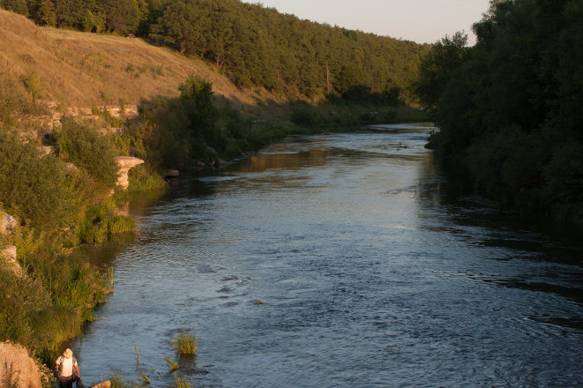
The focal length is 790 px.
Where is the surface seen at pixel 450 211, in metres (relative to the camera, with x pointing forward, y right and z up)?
(33.63, 6.75, -0.73)

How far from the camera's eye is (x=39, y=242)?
21038mm

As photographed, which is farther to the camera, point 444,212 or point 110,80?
point 110,80

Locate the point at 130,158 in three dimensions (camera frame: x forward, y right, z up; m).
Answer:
(37.42, -7.69, 1.70)

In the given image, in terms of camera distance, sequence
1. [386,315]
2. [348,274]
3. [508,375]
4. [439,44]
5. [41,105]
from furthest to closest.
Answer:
[439,44] > [41,105] > [348,274] > [386,315] > [508,375]

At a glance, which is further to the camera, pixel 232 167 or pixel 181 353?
pixel 232 167

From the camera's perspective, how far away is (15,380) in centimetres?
1269

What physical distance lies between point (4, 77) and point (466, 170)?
2636 centimetres

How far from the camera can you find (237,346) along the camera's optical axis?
16469mm

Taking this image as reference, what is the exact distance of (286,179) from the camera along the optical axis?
43.6 metres

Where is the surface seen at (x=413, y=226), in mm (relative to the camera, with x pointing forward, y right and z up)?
(29807, 4589, -1215)

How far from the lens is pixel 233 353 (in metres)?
16.0

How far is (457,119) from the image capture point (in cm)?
5192

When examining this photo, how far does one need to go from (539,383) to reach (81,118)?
2769 centimetres

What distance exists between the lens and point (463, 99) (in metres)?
51.2

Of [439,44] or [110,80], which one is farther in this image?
[439,44]

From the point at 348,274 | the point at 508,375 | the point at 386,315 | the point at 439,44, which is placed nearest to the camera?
the point at 508,375

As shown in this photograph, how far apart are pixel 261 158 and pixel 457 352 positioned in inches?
1668

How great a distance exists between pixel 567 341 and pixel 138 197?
79.5 feet

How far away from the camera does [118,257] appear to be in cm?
2442

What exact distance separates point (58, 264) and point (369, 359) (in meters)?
8.83

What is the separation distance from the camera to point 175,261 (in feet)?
79.2

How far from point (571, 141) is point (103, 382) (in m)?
25.0
